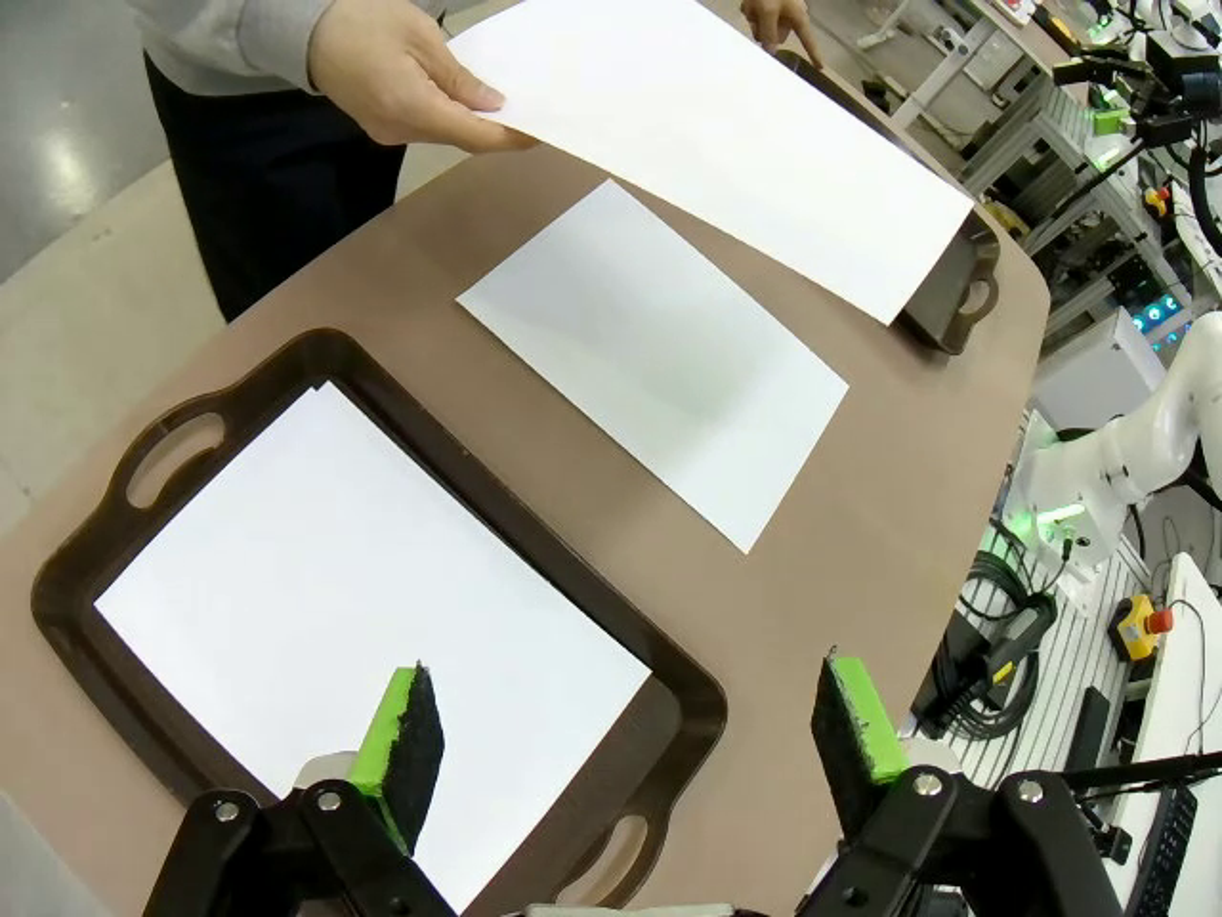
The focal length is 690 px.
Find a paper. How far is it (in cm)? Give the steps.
Location: (608, 304)
Edges: (534, 238), (797, 469)
Apparent size = √((797 − 534)² + (469 − 238)²) = 350 px
Physical size ≈ 29.1 cm
Distance = focal length × physical size ÷ apparent size = 690 × 29.1 ÷ 350 = 57.4 cm
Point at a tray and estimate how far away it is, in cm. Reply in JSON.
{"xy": [655, 746], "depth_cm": 43.5}
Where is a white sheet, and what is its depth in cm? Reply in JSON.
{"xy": [325, 568], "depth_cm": 40.2}
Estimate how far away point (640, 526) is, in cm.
49.3
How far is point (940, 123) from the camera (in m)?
2.538
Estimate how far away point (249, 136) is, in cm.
53.4
